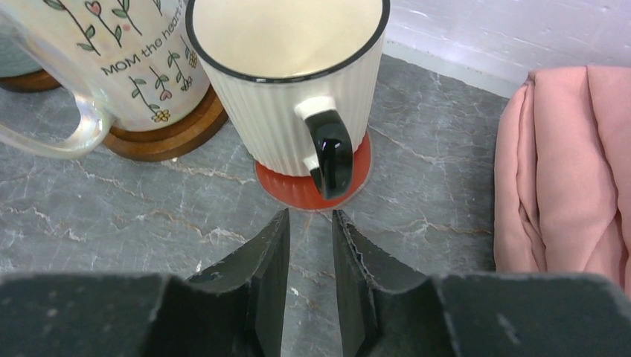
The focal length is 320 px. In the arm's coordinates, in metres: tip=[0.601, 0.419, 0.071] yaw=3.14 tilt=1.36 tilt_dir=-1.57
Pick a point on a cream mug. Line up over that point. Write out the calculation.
Cream mug: at (110, 44)
Spot straight below the gripper: (313, 244)
Offset right in the image ~ -0.095 m
Offset up in the image ~ 0.074 m
Image right, in the arm's axes = (cos(yaw), sin(yaw)) = (cos(3.14), sin(3.14)) = (-1.000, 0.002)
Image up, in the arm's axes = (-sin(yaw), cos(yaw)) = (-0.002, -1.000)
Move = offset right * image right + offset up * image up = -0.095 * (-1.000, 0.002) + 0.074 * (-0.002, -1.000) = (0.095, -0.074) m
Target = tip + move = (0.601, 0.419) + (0.095, -0.074) = (0.696, 0.345) m
Distance to move = sqrt(0.095**2 + (-0.074)**2) = 0.120 m
Already lined up (within 0.02 m)? 0.120 >= 0.02, so no
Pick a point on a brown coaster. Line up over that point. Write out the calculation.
Brown coaster: at (156, 145)
Spot straight below the gripper: (313, 244)
Offset right in the image ~ -0.105 m
Offset up in the image ~ 0.065 m
Image right, in the arm's axes = (cos(yaw), sin(yaw)) = (cos(3.14), sin(3.14)) = (-1.000, 0.002)
Image up, in the arm's axes = (-sin(yaw), cos(yaw)) = (-0.002, -1.000)
Move = offset right * image right + offset up * image up = -0.105 * (-1.000, 0.002) + 0.065 * (-0.002, -1.000) = (0.105, -0.065) m
Target = tip + move = (0.601, 0.419) + (0.105, -0.065) = (0.706, 0.354) m
Distance to move = sqrt(0.105**2 + (-0.065)**2) = 0.123 m
Already lined up (within 0.02 m)? 0.123 >= 0.02, so no
